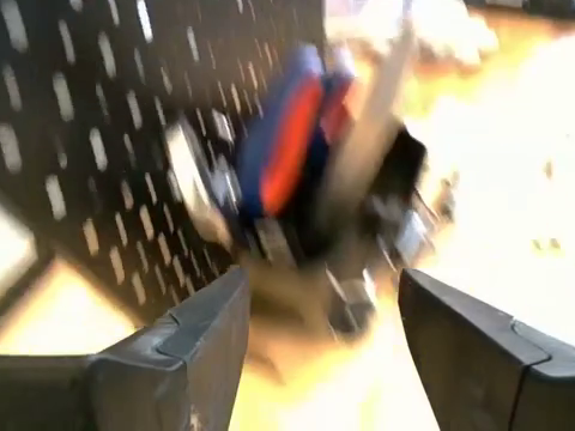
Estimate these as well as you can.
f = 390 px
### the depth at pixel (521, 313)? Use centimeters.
31.3 centimeters

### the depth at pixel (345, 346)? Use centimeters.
30.9 centimeters

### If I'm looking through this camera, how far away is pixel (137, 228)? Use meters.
0.212 meters

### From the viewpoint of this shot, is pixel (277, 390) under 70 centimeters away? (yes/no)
Yes

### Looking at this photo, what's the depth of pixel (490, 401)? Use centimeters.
6.5 centimeters

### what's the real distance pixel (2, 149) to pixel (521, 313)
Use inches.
14.1 inches

